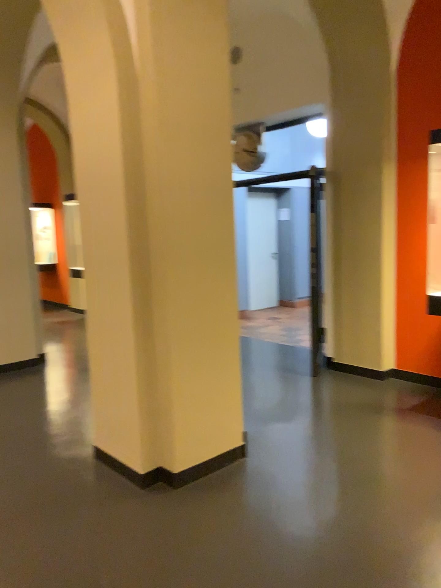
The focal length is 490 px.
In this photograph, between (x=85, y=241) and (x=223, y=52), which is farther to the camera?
(x=85, y=241)

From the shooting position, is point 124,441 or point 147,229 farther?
point 124,441

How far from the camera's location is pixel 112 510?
255 cm

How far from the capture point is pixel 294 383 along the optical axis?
4.51 meters

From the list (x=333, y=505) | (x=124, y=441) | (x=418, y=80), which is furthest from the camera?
(x=418, y=80)

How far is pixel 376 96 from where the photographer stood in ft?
14.2

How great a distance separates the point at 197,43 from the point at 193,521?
2.49 m

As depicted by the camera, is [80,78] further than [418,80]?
No

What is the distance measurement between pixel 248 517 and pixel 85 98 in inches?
94.5

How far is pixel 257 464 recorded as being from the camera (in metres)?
3.00

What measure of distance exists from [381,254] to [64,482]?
10.4 feet

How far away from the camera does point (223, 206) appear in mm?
2852

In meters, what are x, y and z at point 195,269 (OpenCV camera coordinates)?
(-0.14, -0.11, 2.75)

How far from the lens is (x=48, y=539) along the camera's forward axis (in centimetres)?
232

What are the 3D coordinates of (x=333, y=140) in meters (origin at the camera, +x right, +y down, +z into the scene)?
(1.08, -1.40, 4.64)

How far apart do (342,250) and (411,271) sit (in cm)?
66

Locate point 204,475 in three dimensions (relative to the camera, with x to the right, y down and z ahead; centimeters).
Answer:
(-9, 110, 286)

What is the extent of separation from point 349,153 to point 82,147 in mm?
2659

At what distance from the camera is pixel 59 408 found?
159 inches

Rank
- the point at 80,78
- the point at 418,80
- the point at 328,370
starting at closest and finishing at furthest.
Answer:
the point at 80,78 → the point at 418,80 → the point at 328,370

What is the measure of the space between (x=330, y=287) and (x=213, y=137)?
242cm

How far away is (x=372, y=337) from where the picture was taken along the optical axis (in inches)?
180

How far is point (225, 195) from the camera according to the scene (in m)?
2.87
